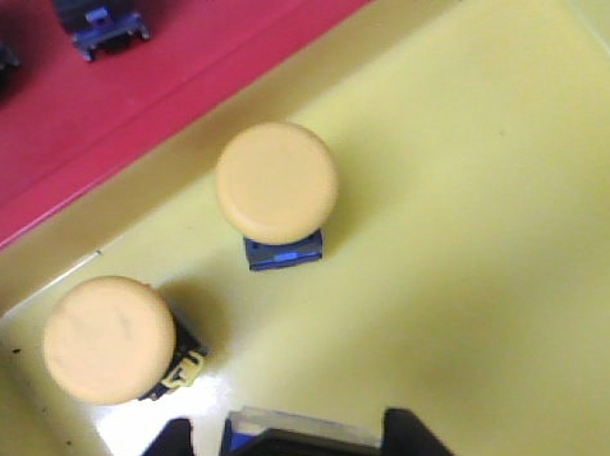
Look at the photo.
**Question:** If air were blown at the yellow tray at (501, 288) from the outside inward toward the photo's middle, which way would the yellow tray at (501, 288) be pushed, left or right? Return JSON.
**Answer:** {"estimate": "left"}

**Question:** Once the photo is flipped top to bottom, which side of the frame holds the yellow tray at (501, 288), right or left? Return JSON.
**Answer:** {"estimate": "right"}

